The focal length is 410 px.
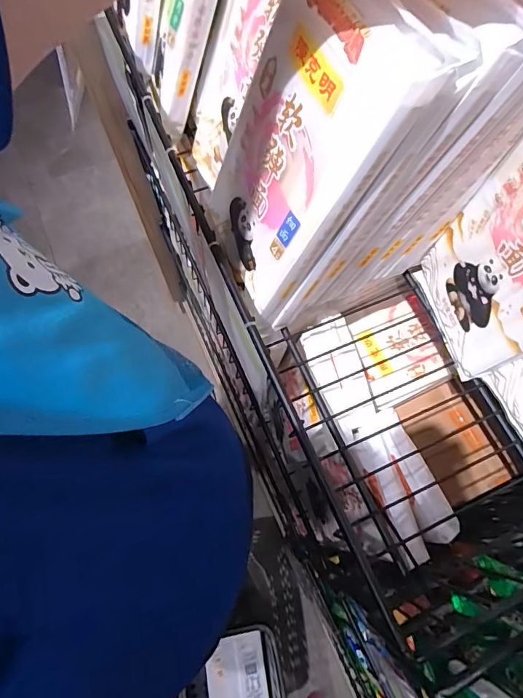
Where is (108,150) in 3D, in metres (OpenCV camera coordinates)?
(-0.691, -0.894, 1.813)

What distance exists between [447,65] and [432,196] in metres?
0.123

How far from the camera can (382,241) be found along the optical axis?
1.148ft

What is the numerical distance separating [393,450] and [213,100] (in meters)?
0.416

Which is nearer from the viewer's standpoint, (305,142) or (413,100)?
(413,100)

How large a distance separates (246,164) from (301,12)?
11.6 cm

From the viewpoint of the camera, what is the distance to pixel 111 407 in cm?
20.6

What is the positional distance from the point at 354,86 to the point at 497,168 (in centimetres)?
15.7

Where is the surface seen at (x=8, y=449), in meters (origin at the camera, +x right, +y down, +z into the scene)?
(-0.099, 0.039, 0.161)

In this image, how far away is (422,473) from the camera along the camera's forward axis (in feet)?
1.354

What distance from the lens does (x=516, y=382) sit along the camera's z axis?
380 millimetres

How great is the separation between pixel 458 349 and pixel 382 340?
12.9 cm

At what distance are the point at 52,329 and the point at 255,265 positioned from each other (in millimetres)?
210

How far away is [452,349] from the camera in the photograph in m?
0.418

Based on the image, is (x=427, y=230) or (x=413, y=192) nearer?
(x=413, y=192)

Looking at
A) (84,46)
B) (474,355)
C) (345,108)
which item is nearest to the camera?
(345,108)

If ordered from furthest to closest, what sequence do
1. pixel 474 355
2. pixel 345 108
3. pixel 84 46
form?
pixel 84 46
pixel 474 355
pixel 345 108

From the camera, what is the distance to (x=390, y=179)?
0.268 metres

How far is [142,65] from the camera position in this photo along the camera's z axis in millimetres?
480

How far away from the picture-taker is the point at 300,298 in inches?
14.74

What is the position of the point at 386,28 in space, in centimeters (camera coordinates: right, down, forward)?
(6.7, -17.1, 21.3)

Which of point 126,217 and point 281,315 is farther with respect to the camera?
point 126,217

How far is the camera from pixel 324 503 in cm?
58.7
